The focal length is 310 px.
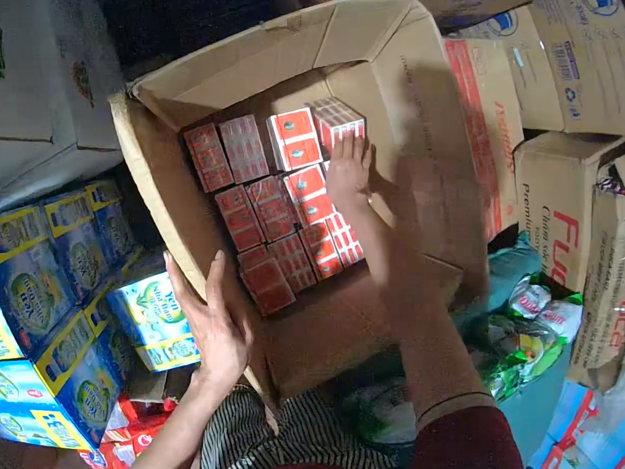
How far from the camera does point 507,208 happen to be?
64.6 cm

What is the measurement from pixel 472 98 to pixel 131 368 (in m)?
1.028

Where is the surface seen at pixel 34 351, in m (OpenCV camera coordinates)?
(-0.458, 0.203, 0.341)

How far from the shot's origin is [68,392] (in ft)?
1.264

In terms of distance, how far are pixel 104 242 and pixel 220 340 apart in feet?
2.066

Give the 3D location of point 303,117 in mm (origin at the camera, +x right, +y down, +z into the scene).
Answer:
(-13, -224, 573)

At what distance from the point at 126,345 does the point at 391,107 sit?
0.798 m

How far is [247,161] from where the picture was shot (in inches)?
24.12

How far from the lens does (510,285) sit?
0.577 metres

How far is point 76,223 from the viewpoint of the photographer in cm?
58.3

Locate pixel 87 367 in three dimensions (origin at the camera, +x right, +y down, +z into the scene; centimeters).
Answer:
(-45.0, 28.0, 47.5)

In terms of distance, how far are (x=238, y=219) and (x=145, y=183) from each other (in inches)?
14.34

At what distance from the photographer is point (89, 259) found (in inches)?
23.90

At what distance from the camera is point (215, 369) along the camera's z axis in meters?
0.307

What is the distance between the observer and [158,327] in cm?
64.4

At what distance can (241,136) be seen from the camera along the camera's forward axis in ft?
1.968
